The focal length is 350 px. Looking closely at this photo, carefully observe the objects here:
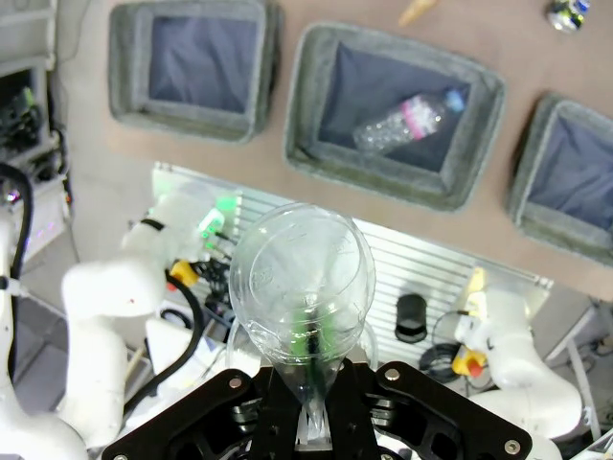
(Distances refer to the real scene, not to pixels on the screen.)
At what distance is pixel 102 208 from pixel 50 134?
628mm

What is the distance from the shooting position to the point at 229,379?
10.1 cm

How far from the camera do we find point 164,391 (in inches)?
39.86

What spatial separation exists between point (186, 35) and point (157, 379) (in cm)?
66.2

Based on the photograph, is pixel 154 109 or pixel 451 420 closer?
pixel 451 420

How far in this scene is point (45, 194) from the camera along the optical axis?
190.8 centimetres

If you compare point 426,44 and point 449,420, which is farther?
point 426,44

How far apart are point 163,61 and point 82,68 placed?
1603 mm

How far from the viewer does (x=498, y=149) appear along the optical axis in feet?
1.612

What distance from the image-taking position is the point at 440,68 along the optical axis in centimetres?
44.4

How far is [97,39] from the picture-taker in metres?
1.461

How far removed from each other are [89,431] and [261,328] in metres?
0.567

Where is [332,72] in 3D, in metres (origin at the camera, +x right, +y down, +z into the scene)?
(0.042, -0.251, 0.490)

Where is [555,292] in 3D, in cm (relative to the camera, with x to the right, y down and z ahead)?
(135.4, 29.0, 155.2)

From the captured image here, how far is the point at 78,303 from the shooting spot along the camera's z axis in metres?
0.533

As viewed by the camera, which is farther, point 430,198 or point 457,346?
point 457,346

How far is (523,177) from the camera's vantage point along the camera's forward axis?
0.448 m
